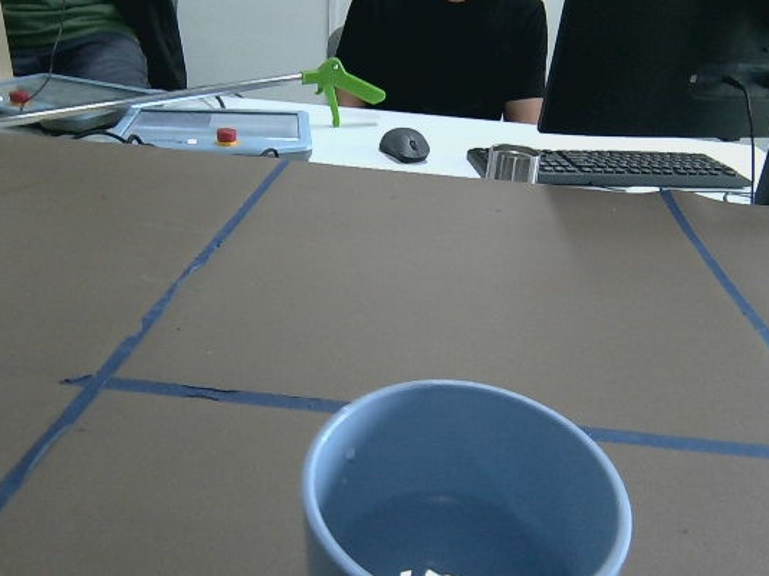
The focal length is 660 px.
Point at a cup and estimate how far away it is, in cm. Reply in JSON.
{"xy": [459, 500], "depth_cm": 20.6}
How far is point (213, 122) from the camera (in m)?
1.082
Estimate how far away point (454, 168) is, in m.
1.061
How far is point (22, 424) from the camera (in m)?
0.317
